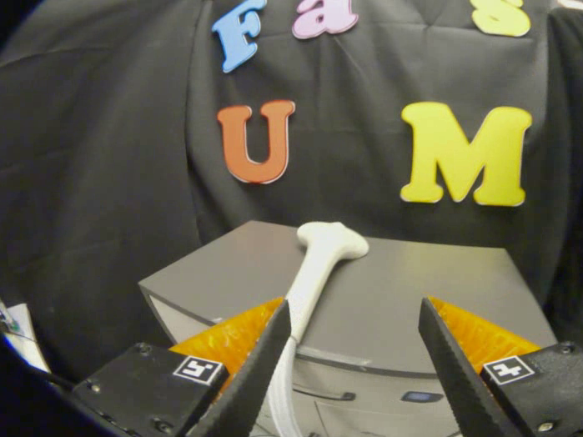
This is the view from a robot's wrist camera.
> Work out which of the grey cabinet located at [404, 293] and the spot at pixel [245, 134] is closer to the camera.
The grey cabinet located at [404, 293]
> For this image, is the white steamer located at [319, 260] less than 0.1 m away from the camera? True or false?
False
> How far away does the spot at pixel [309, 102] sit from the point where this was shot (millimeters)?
715 mm
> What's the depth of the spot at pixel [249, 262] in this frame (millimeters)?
399 mm
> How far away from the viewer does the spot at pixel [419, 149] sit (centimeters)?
62.3 cm
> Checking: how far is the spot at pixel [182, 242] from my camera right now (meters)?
0.969 m
